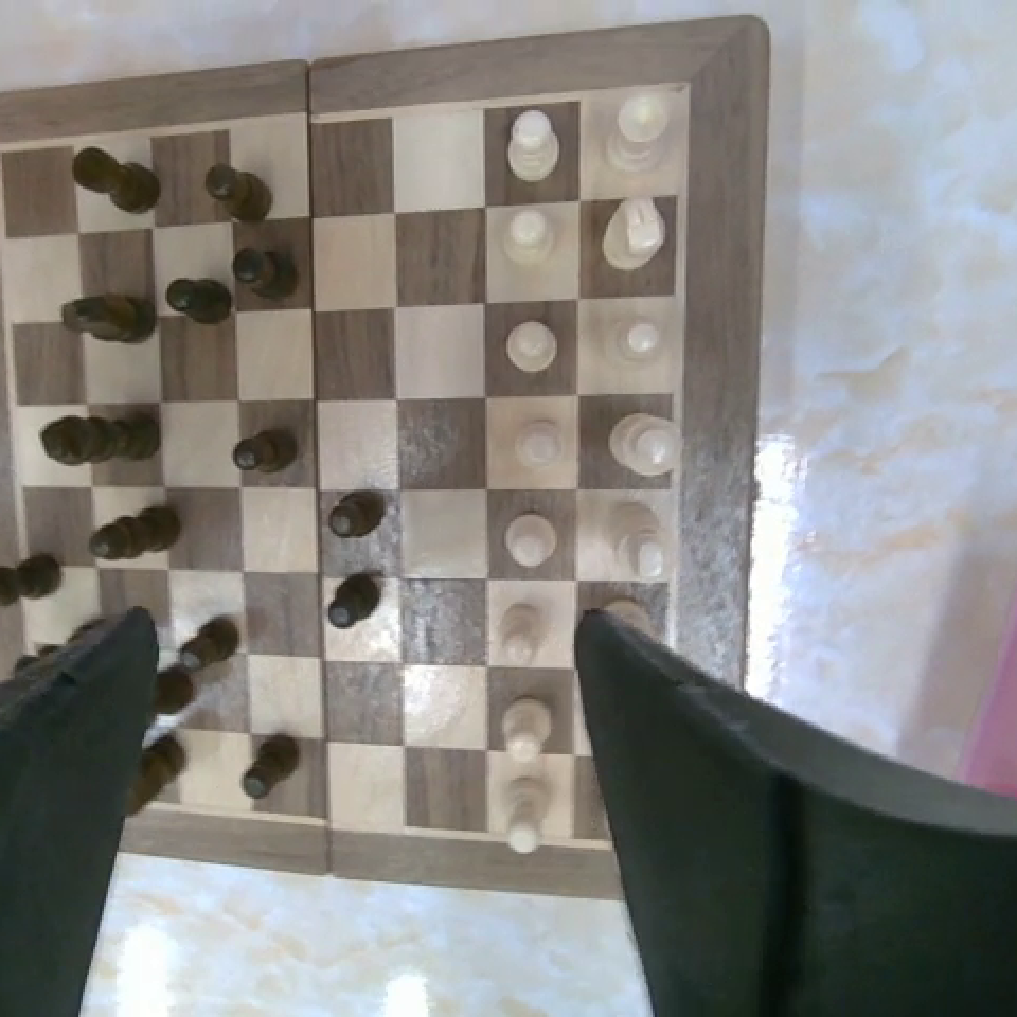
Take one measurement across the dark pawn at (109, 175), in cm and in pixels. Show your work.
Actual span ≈ 3.1 cm
Edge pixels: (74, 158), (156, 199)
Apparent span = √((156 − 74)² + (199 − 158)²) = 92 px
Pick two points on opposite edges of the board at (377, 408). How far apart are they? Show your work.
Actual span ≈ 28.7 cm
Edge pixels: (351, 58), (413, 880)
Apparent span = √((413 − 351)² + (880 − 58)²) = 824 px
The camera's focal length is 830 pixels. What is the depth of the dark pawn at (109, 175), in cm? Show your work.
Distance = focal length × actual span / apparent span = 830 × 3.1 / 92 = 28.0 cm
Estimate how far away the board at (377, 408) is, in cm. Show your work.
Distance = focal length × actual span / apparent span = 830 × 28.7 / 824 = 28.9 cm
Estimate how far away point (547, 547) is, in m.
0.271
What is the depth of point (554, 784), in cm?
28.9
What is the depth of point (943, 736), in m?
0.285
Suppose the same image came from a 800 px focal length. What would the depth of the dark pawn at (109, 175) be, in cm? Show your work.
Distance = focal length × actual span / apparent span = 800 × 3.1 / 92 = 27.0 cm
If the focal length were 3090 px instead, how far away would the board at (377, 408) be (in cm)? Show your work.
Distance = focal length × actual span / apparent span = 3090 × 28.7 / 824 = 107.6 cm
